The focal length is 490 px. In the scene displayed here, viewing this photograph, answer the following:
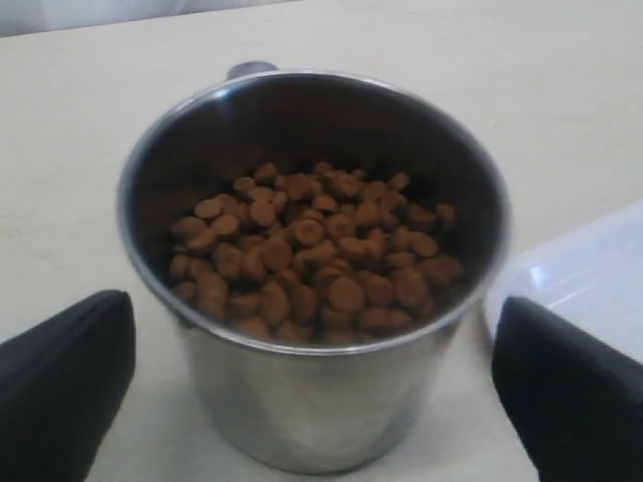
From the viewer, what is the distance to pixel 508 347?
3.96 inches

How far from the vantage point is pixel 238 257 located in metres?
0.120

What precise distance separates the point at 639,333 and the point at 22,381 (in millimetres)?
179

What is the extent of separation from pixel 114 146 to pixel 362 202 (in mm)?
151

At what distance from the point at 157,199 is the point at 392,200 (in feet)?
0.196

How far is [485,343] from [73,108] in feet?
0.760

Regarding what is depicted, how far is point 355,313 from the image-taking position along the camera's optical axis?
0.108 meters

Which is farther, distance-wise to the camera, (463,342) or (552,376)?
(463,342)

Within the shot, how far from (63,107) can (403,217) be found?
204mm

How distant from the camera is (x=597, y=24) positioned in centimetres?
32.8

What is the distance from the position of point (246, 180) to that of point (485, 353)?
77mm

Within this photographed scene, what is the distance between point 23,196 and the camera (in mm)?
211

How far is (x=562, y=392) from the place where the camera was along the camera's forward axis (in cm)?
8.3

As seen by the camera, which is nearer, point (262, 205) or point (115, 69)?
point (262, 205)

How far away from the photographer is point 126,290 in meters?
0.178

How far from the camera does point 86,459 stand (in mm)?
89

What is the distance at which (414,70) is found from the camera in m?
0.285

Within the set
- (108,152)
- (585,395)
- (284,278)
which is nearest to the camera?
(585,395)

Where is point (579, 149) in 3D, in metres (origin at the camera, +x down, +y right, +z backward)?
(-0.033, 0.124, -0.237)

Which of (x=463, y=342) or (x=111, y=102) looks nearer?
(x=463, y=342)

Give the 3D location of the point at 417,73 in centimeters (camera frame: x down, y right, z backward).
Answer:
(-8.2, 5.6, -28.2)

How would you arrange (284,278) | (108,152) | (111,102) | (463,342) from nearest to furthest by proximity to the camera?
(284,278), (463,342), (108,152), (111,102)

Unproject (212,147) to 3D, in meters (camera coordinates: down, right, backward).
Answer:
(-0.019, -0.028, -0.132)
